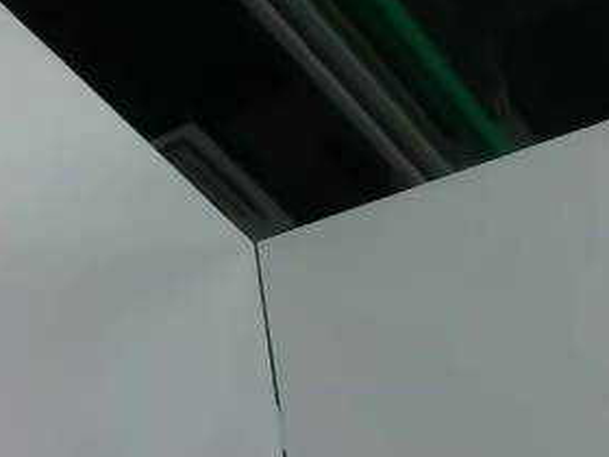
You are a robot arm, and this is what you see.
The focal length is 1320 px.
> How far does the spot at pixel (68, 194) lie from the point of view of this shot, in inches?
Roughly 37.0 inches
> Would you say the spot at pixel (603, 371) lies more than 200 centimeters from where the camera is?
No
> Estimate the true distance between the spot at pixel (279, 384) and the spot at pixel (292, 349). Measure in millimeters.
Roughly 34 millimeters
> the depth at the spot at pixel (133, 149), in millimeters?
Roughly 1069 millimeters
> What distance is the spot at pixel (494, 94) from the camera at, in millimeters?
Roughly 3336 millimeters
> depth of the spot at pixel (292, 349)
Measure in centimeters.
Roughly 116.3 centimeters
